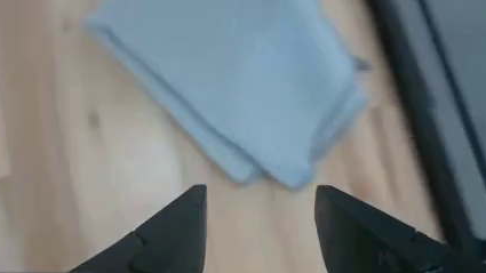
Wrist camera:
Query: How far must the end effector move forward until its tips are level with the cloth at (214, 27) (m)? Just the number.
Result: 0.237
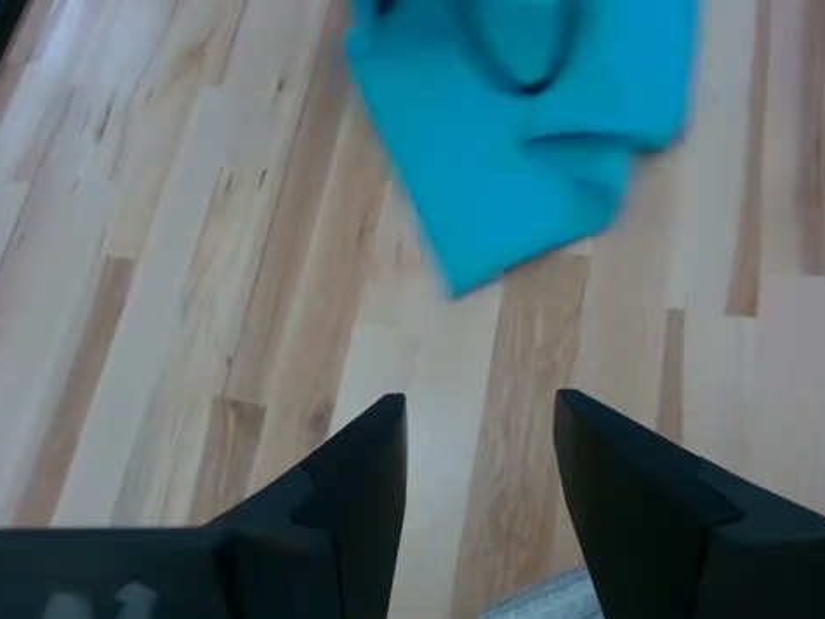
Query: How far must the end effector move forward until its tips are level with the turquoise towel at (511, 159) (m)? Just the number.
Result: 0.269
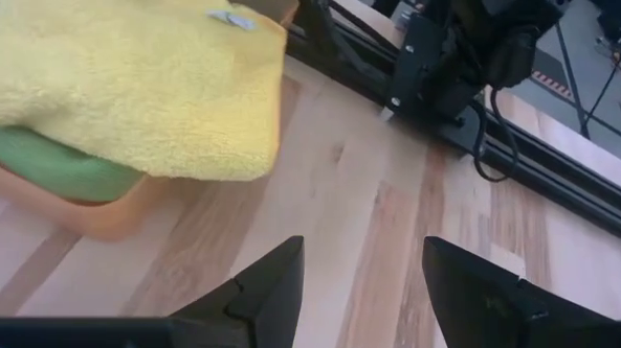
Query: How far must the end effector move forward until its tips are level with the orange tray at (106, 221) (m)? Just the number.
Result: 0.081
